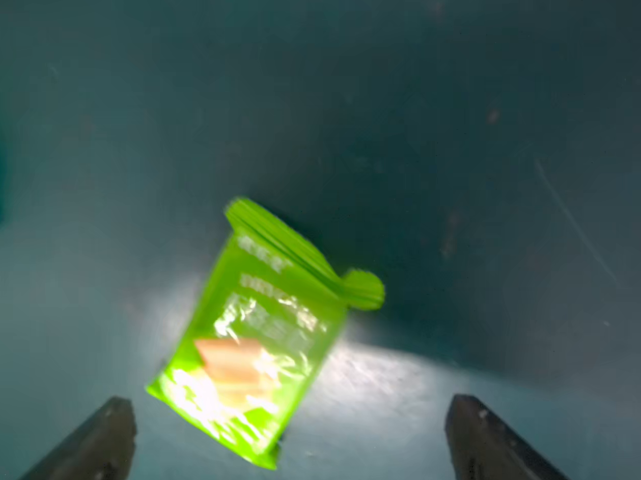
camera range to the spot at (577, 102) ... 109 millimetres
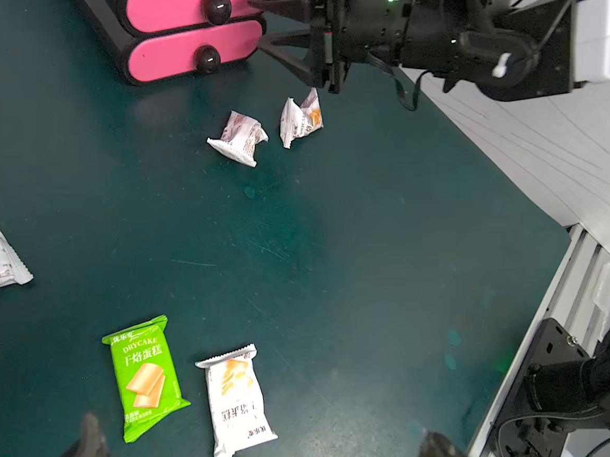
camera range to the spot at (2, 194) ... 287 millimetres
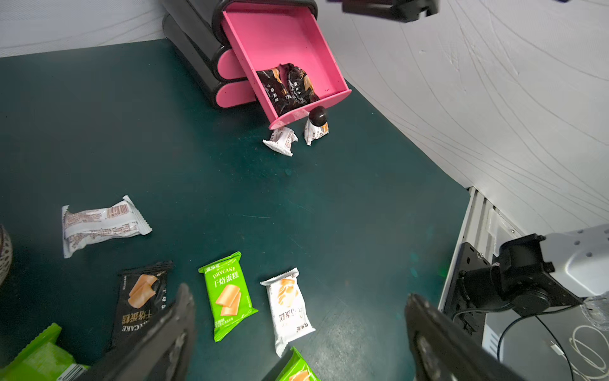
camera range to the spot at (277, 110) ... 296 millimetres
